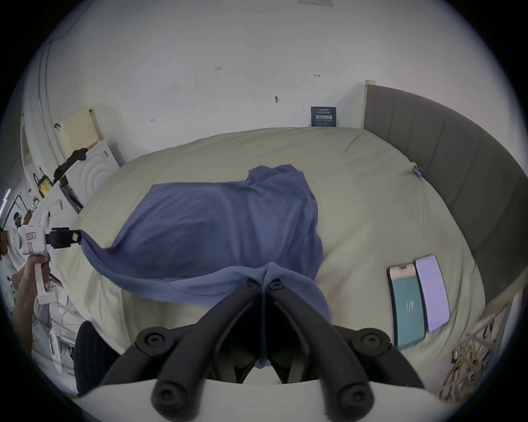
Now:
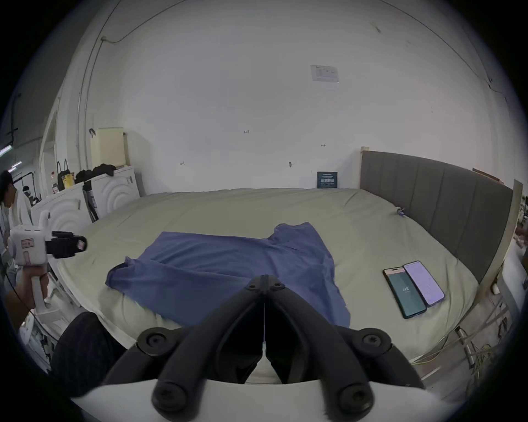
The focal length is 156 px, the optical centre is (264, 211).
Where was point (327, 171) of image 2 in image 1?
[324, 106]
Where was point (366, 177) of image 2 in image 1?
[373, 116]
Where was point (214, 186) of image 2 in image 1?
[191, 136]
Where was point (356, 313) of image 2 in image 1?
hidden
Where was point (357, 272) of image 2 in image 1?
[351, 270]
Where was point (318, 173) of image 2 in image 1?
[313, 108]
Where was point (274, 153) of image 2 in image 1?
[256, 88]
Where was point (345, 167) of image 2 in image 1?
[345, 102]
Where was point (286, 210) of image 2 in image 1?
[267, 160]
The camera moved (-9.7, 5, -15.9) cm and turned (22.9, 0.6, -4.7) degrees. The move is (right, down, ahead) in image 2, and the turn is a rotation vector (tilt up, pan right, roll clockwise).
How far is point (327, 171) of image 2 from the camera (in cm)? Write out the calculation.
Same point in image 1: (324, 106)
Lens distortion: too large to triangulate
Estimated depth ≈ 119.1 cm
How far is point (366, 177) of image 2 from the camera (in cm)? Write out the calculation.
Same point in image 1: (373, 116)
Lens distortion: too large to triangulate
Estimated depth ≈ 96.0 cm
